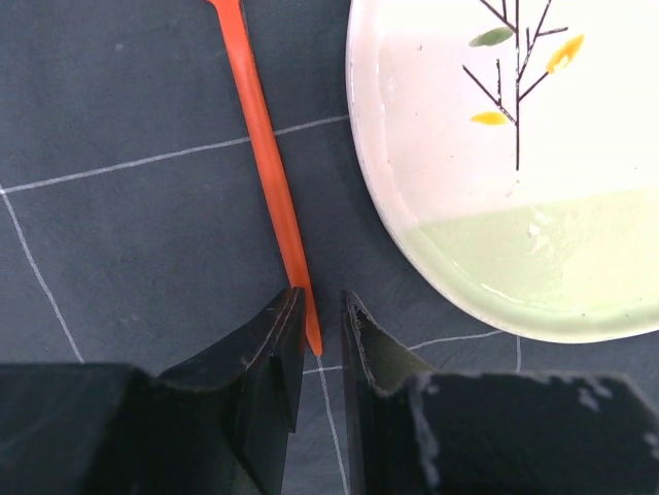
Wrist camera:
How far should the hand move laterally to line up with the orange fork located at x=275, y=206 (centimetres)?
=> 1.6 cm left or so.
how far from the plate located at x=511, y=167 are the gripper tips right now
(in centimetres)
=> approx 8.4 cm
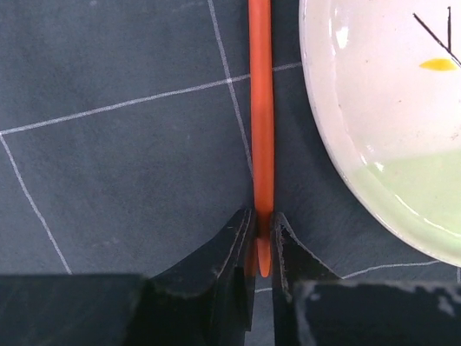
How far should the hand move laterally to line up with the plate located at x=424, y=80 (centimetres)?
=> 6.0 cm right or so.
